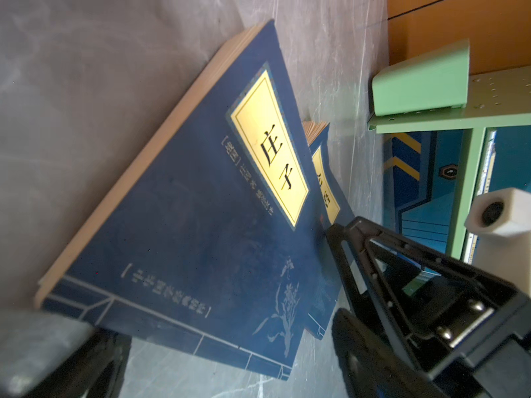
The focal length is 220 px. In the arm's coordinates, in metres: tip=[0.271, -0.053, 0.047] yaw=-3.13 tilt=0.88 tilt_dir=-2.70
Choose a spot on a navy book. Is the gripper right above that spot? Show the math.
Navy book: at (189, 266)
Where the gripper would land: (204, 307)
Error right in the picture ~ -0.009 m
Error up in the picture ~ 0.023 m
Picture right, in the arm's axes = (cos(yaw), sin(yaw)) = (cos(-3.13), sin(-3.13)) = (-1.000, -0.012)
Picture up, in the arm's axes = (-sin(yaw), cos(yaw)) = (0.012, -1.000)
Move = error right * picture right + error up * picture up = -0.009 * (-1.000, -0.012) + 0.023 * (0.012, -1.000) = (0.009, -0.023) m
New position = tip + move = (0.271, -0.053) + (0.009, -0.023) = (0.280, -0.076) m
Length of the move = sqrt(0.009**2 + (-0.023)**2) = 0.025 m
Lined up (within 0.02 m)? 0.025 >= 0.02, so no
